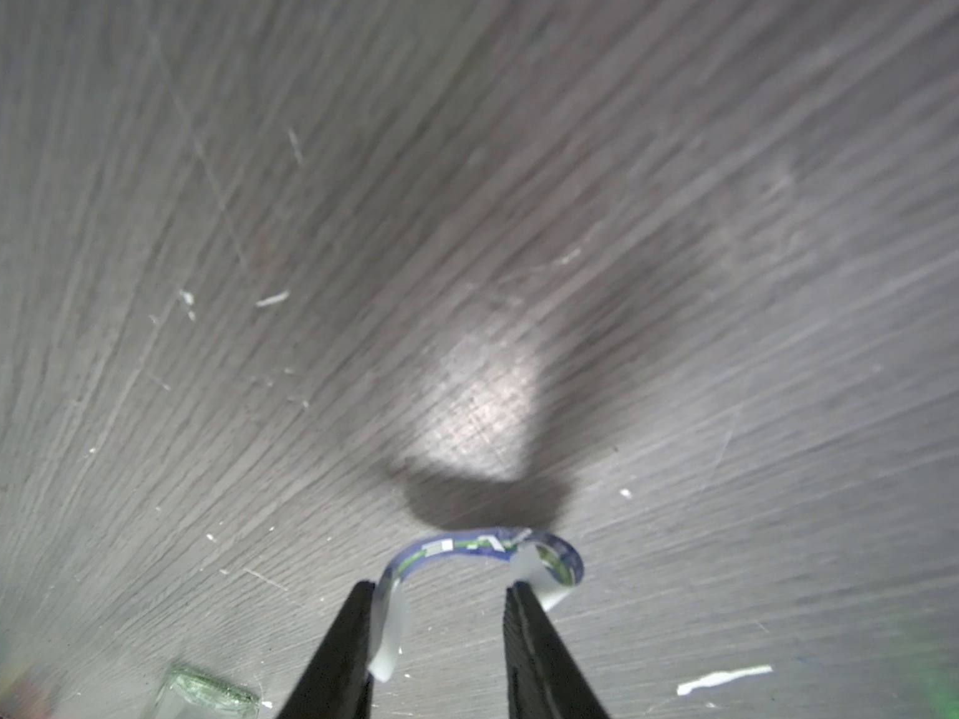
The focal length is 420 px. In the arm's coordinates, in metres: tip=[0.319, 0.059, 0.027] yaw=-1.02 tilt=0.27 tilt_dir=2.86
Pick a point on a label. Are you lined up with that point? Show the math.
Label: pixel (474, 544)
Going straight down, the gripper lands at: (464, 548)
Gap right in the image ≈ 0.002 m
Gap up in the image ≈ 0.002 m
Image right, in the arm's axes = (cos(yaw), sin(yaw)) = (cos(-1.02), sin(-1.02)) = (0.523, -0.852)
Image up, in the arm's axes = (-sin(yaw), cos(yaw)) = (0.852, 0.523)
Move = gap right * image right + gap up * image up = 0.002 * (0.523, -0.852) + 0.002 * (0.852, 0.523) = (0.003, -0.001) m
Goal = tip + move = (0.319, 0.059) + (0.003, -0.001) = (0.322, 0.058) m
Distance to move = sqrt(0.003^2 + (-0.001)^2) = 0.003 m
Lined up (within 0.02 m)? 0.003 < 0.02, so yes
